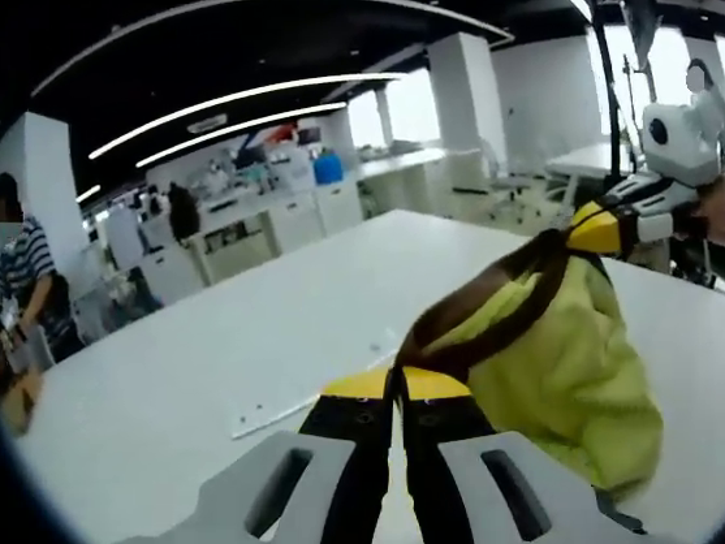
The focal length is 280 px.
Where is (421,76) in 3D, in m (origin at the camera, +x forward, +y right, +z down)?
(4.020, 0.982, -3.564)

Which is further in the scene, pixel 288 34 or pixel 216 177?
pixel 216 177

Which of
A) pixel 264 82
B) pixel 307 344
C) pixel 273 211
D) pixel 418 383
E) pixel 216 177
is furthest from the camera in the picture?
pixel 216 177

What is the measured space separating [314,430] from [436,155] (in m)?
3.335

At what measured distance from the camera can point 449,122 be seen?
11.709 feet

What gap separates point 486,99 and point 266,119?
4437mm

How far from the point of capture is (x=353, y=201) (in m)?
2.349

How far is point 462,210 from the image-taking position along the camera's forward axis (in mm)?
3120

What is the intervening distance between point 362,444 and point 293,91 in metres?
6.051

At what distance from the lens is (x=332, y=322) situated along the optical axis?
0.488 meters

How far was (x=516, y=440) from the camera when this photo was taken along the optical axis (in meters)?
0.055

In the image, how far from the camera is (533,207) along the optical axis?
230.5 cm

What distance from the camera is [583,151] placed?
1.822 m

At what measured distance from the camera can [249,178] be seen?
506.3 cm

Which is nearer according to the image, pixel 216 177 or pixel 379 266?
pixel 379 266

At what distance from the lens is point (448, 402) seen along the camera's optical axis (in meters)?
0.081

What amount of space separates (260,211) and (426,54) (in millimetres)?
3934

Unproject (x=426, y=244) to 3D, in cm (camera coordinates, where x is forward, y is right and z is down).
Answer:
(69.1, 16.3, -7.1)

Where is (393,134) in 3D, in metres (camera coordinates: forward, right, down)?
(5.157, 0.597, -2.823)

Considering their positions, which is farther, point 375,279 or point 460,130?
point 460,130

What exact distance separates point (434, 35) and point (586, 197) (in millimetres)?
3386

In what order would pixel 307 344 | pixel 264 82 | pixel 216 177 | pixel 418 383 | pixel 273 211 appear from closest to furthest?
1. pixel 418 383
2. pixel 307 344
3. pixel 273 211
4. pixel 264 82
5. pixel 216 177

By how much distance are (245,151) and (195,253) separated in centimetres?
422.1
